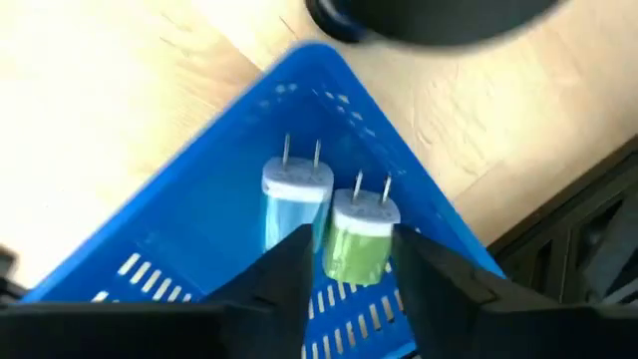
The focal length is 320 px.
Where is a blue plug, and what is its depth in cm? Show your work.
Location: (292, 203)
Edge pixels: (262, 191), (330, 194)
Size in pixels = √((330 − 262)² + (194 − 191)²) = 68 px
Physical size ≈ 2.8 cm
Distance = focal length × physical size ÷ size in pixels = 320 × 2.8 ÷ 68 = 13.2 cm
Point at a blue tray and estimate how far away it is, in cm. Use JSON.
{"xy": [199, 229], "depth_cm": 17.3}
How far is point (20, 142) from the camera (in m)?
0.155
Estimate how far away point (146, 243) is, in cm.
17.5
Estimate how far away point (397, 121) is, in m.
0.152
